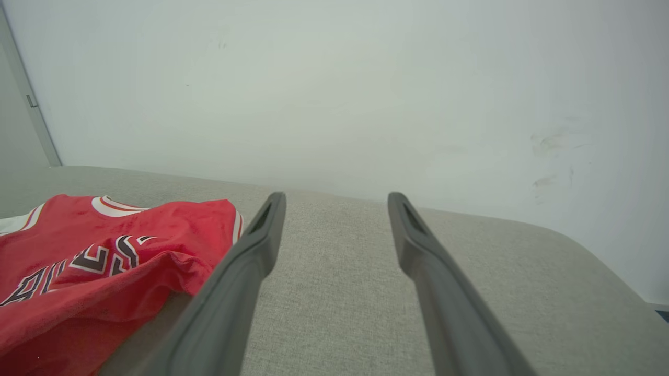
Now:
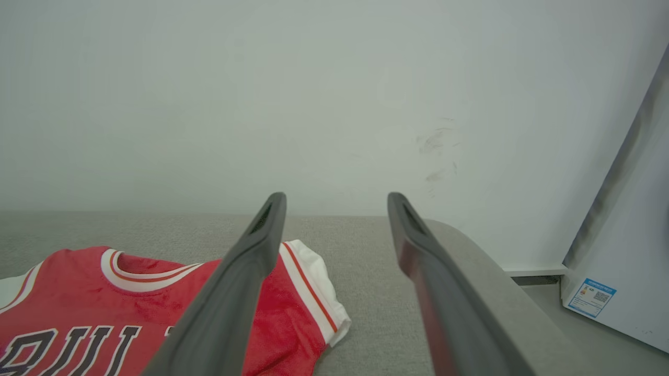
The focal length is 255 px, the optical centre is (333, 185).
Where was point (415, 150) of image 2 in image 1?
[528, 149]
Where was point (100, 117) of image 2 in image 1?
[227, 100]
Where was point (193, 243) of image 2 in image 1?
[314, 216]
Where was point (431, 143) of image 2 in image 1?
[548, 143]
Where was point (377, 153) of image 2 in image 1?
[483, 150]
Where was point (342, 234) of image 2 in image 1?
[452, 227]
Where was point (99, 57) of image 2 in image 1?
[233, 46]
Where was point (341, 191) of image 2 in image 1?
[437, 186]
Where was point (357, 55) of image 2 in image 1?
[477, 45]
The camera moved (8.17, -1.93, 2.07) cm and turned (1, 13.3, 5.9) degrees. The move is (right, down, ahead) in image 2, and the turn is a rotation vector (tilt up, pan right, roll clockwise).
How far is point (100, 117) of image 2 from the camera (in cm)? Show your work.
Match in image 1: (227, 100)
Lens distortion: too large to triangulate
Depth by eye ≈ 51.2 cm
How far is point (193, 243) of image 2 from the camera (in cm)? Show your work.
Match in image 1: (314, 216)
Lens distortion: small
Without the rotation = (314, 216) rotated by (-1, -13.3, -5.9) degrees = (256, 227)
Parallax in x = 256 - 193 = 63 px
Pixels from centre = 256 - 333 = -77 px
Depth = (focal length × move right - pixels from centre × move ahead) / parallax = (255 × 8.17 - (-77) × 2.07) / 63 = (2083.35 - (-159.39)) / 63 = 2242.74 / 63 = 35.6 cm
